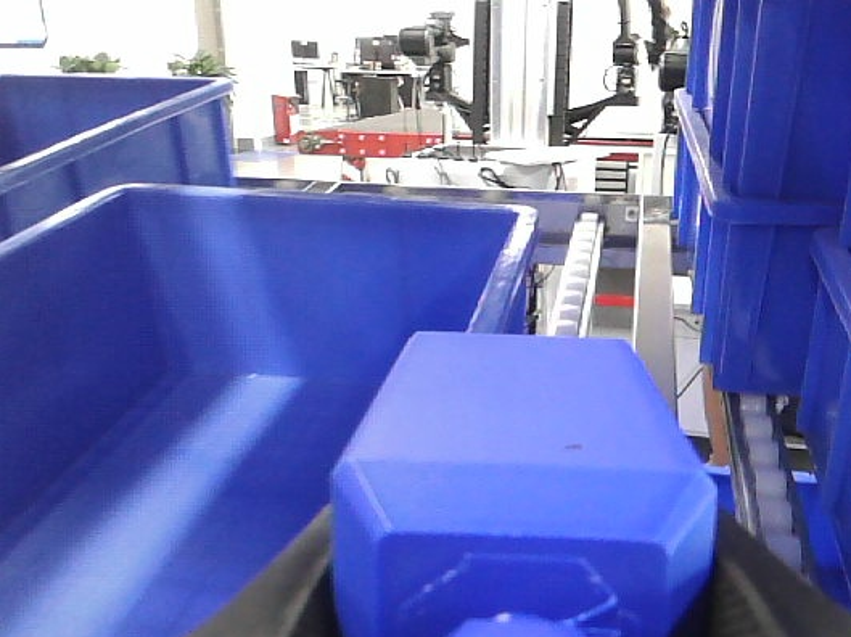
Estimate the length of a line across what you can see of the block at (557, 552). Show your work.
True span ≈ 4.4 cm
Opposite edges: (333, 552), (713, 552)
Span in pixels = 713 − 333 = 380 px
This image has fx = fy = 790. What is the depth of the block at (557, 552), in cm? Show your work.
Distance from the camera = focal length × true span ÷ span in pixels = 790 × 4.4 ÷ 380 = 9.1 cm
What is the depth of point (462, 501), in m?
0.085
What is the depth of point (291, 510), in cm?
55.1
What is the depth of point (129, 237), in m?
0.652
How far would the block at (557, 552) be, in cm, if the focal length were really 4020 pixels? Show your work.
Distance from the camera = focal length × true span ÷ span in pixels = 4020 × 4.4 ÷ 380 = 46.5 cm
